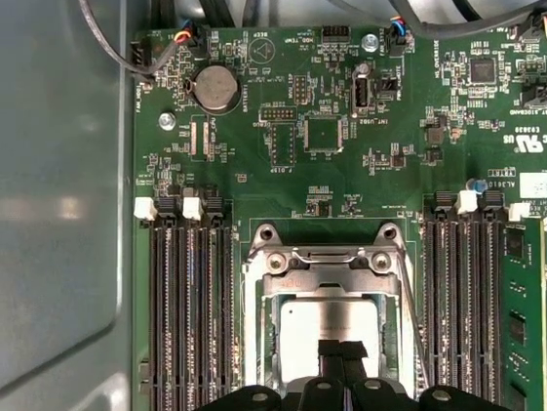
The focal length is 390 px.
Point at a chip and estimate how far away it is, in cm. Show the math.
Position in the image: (482, 67)
Edges: (470, 71), (494, 71)
Apparent size = 494 − 470 = 24 px
Real size ≈ 1.1 cm
Distance from the camera = focal length × real size ÷ apparent size = 390 × 1.1 ÷ 24 = 17.9 cm
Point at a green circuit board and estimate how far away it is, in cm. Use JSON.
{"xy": [494, 108], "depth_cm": 17.6}
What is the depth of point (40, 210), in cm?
12.3
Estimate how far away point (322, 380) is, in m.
0.11
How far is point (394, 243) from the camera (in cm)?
17.3
